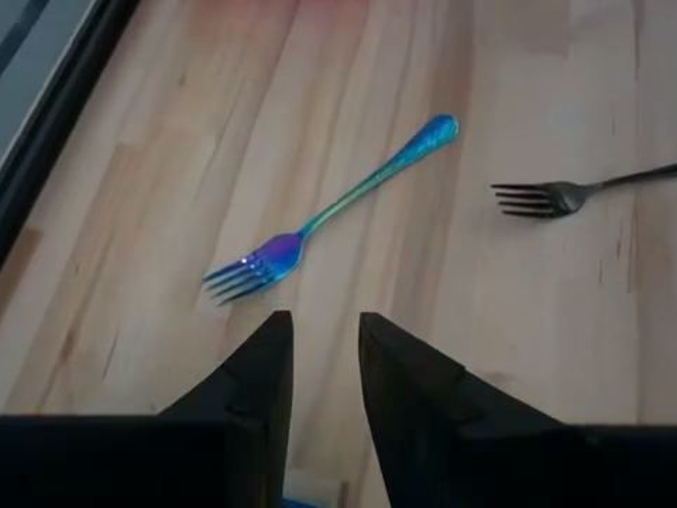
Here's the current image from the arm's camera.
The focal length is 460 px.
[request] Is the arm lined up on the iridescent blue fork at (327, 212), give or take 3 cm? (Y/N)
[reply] Y
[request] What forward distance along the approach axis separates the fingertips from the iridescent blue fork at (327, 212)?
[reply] 18.9 cm
